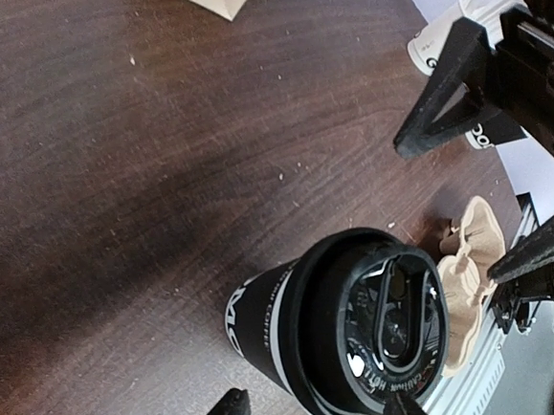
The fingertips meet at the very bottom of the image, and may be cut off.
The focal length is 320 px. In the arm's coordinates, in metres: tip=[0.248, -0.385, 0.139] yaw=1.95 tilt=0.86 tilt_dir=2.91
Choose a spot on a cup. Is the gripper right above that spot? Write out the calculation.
Cup: at (343, 324)
Where the gripper would land: (299, 398)
Gap right in the picture ≈ 0.009 m
Gap up in the picture ≈ 0.026 m
Picture right, in the arm's axes = (cos(yaw), sin(yaw)) = (cos(1.95), sin(1.95)) = (-0.370, 0.929)
Picture up, in the arm's axes = (-sin(yaw), cos(yaw)) = (-0.929, -0.370)
Move = gap right × picture right + gap up × picture up = 0.009 × (-0.370, 0.929) + 0.026 × (-0.929, -0.370) = (-0.027, -0.001) m
Goal = tip + move = (0.248, -0.385) + (-0.027, -0.001) = (0.221, -0.386) m
Length of the move = √((-0.027)² + (-0.001)²) = 0.027 m
Lined up (within 0.02 m)? 0.027 ≥ 0.02, so no
